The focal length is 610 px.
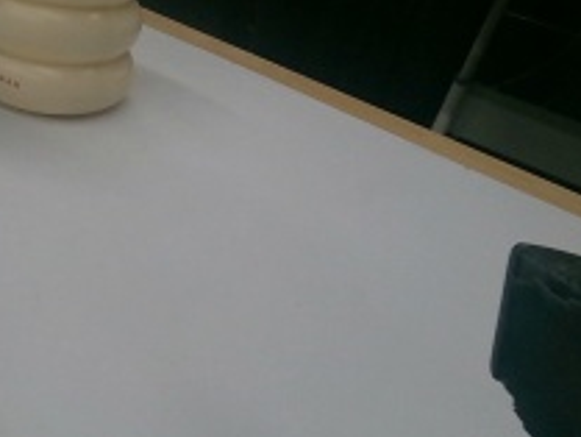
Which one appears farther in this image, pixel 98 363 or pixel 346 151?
pixel 346 151

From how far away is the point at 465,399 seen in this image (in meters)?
0.249

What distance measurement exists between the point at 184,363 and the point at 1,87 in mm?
209

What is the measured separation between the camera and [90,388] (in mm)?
194

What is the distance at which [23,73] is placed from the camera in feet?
1.043

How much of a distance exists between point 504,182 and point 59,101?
1.091 ft

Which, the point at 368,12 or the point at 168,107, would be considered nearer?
the point at 168,107

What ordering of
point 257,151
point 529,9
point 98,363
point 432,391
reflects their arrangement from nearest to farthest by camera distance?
point 98,363
point 432,391
point 257,151
point 529,9

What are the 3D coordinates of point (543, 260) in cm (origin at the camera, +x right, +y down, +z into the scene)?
(3.4, 0.6, 9.1)

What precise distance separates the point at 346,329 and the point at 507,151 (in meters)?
1.600

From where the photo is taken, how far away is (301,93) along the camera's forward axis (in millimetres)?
538

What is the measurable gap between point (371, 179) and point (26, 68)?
21.6 centimetres

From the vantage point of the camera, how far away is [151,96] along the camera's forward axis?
405 millimetres

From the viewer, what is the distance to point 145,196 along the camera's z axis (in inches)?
11.87

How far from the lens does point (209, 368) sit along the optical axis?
22.0cm

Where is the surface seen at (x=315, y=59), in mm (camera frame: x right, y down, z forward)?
(61, -433, 1701)

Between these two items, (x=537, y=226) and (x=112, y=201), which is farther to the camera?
(x=537, y=226)

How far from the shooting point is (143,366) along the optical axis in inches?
8.26

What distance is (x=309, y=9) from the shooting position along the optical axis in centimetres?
161.8

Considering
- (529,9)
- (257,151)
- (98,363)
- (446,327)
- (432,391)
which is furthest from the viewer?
(529,9)

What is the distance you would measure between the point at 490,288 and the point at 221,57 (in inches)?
13.32

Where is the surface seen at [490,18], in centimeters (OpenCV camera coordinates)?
(47.2, -48.4, 158.0)

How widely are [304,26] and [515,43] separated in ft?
1.707
